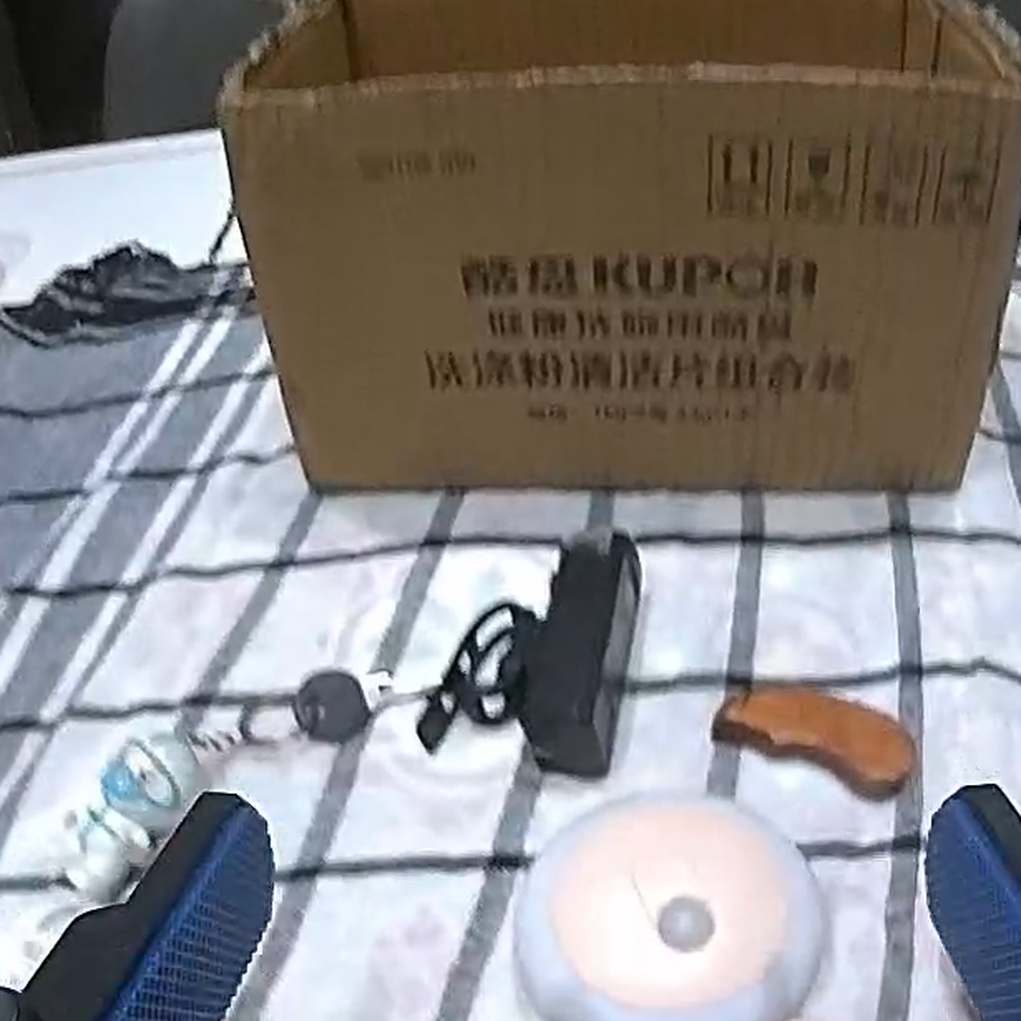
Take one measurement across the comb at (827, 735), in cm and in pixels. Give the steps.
Actual span ≈ 5.6 cm
Endpoints: (728, 696), (917, 770)
Span in the image = sqrt((917 - 728)^2 + (770 - 696)^2) = 203 px
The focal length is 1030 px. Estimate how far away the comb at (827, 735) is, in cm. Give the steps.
Distance from the camera = focal length * actual span / span in the image = 1030 * 5.6 / 203 = 28.4 cm
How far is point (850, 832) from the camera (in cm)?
25.6
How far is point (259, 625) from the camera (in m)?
0.314
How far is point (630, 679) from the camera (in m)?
0.296
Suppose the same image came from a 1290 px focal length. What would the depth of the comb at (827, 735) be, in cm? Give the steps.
Distance from the camera = focal length * actual span / span in the image = 1290 * 5.6 / 203 = 35.6 cm
